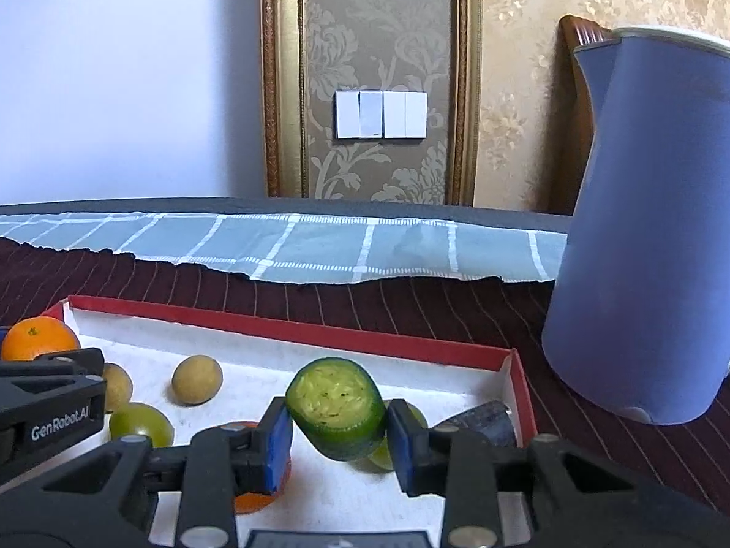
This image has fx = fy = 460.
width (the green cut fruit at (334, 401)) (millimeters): 34
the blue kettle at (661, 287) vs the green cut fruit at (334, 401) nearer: green cut fruit
